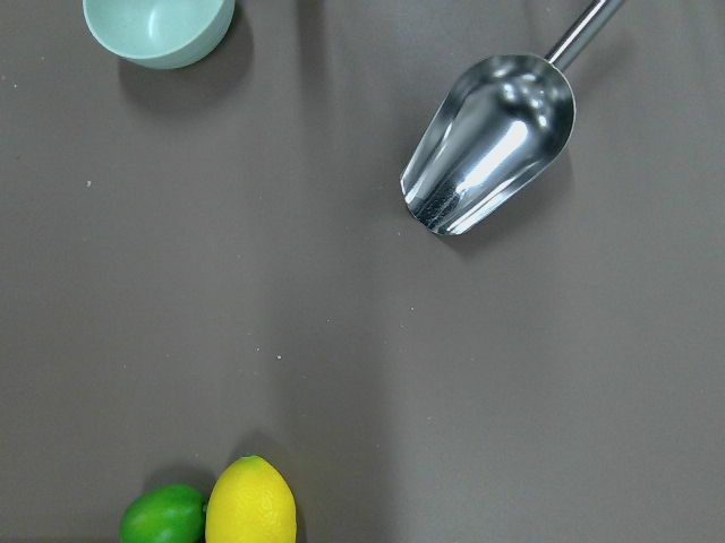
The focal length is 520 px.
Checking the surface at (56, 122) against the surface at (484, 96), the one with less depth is the surface at (484, 96).
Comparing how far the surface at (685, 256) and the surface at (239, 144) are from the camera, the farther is the surface at (239, 144).
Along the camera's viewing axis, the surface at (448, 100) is 41 cm out.
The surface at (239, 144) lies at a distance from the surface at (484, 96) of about 22 cm.
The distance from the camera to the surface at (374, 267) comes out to 44 cm.
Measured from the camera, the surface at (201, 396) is 45 cm away.
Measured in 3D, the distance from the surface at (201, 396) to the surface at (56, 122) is 30 cm.
